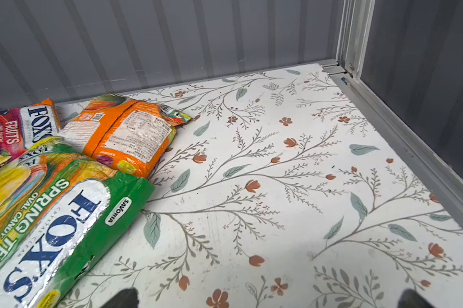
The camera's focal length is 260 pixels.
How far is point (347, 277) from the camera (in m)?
0.199
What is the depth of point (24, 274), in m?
0.185
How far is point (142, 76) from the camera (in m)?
0.444
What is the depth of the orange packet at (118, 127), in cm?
31.4
